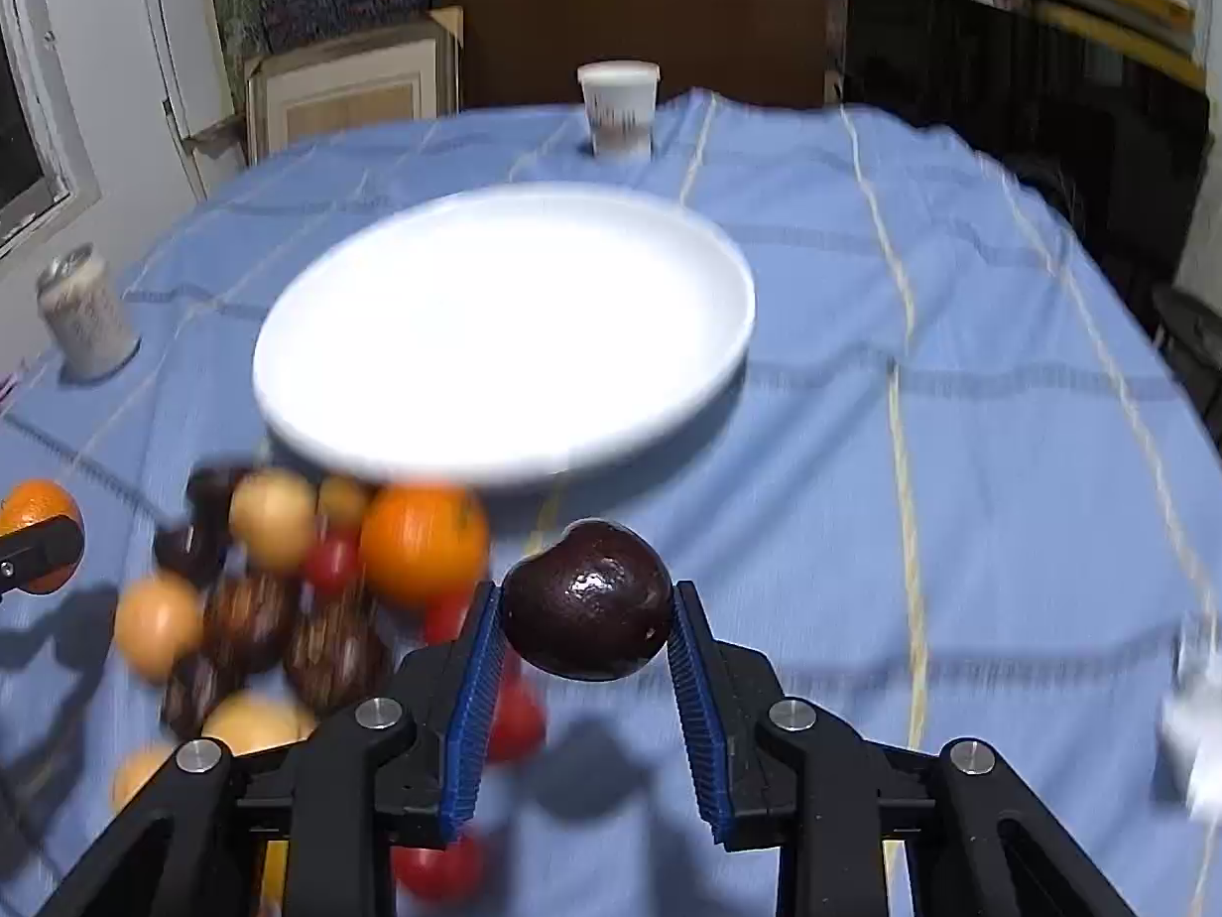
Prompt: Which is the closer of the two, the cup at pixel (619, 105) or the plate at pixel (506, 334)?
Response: The nearer one is the plate.

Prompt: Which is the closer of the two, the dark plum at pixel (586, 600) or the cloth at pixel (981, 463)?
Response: The nearer one is the dark plum.

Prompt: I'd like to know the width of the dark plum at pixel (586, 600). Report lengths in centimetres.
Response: About 3.2 cm.

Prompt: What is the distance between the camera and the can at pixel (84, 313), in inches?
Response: It's about 12.3 in away.

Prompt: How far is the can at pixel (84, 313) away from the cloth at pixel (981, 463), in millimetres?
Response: Around 544 mm, point to point.

